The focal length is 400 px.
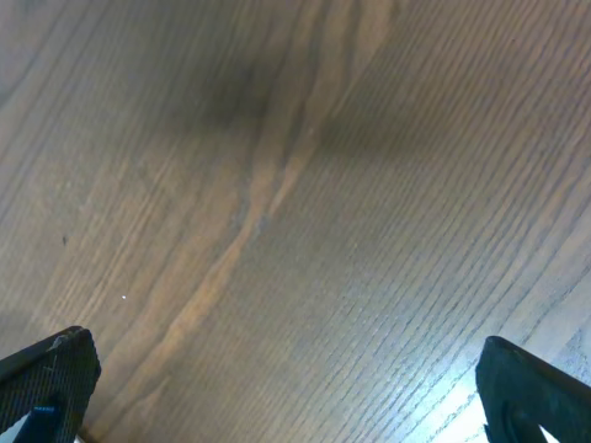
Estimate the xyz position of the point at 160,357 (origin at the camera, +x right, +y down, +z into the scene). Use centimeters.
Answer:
(-10.2, 10.2, 29.6)

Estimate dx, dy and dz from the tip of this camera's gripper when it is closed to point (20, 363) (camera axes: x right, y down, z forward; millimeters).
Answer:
(-49, -8, -22)

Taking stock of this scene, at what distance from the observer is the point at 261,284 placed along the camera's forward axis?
0.273 m

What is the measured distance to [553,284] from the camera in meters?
0.226

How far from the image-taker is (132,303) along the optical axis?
0.303 metres

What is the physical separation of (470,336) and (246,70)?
0.222 meters

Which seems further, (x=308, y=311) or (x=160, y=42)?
(x=160, y=42)

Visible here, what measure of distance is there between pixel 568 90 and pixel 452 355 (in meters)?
0.162

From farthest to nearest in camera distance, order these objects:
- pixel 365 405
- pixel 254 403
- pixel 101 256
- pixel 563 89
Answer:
pixel 101 256 → pixel 254 403 → pixel 365 405 → pixel 563 89

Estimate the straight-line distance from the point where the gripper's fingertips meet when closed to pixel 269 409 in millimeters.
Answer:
203

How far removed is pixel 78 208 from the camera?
1.036 feet

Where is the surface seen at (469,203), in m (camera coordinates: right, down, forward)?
(0.101, -0.010, 0.236)

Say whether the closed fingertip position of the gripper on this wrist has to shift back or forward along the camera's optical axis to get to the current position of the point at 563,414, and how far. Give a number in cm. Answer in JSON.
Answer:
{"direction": "back", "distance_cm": 2.7}

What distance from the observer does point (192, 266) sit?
0.941 feet

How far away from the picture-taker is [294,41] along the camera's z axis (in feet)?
0.858

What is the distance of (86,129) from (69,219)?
0.074 metres

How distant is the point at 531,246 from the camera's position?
22.8 centimetres

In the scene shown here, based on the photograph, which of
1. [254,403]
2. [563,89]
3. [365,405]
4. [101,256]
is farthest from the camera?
[101,256]

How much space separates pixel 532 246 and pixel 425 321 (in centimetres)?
7.4

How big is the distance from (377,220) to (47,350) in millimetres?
200

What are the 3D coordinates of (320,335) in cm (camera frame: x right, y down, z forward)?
(1.6, 7.5, 26.2)

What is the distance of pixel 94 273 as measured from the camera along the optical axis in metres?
0.312

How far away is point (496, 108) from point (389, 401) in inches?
7.36

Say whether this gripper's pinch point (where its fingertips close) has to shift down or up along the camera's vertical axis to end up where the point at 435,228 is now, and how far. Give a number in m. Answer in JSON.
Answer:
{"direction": "up", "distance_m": 0.030}

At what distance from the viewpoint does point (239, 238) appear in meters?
0.276

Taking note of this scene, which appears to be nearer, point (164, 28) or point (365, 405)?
point (365, 405)

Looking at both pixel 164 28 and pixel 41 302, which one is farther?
pixel 41 302
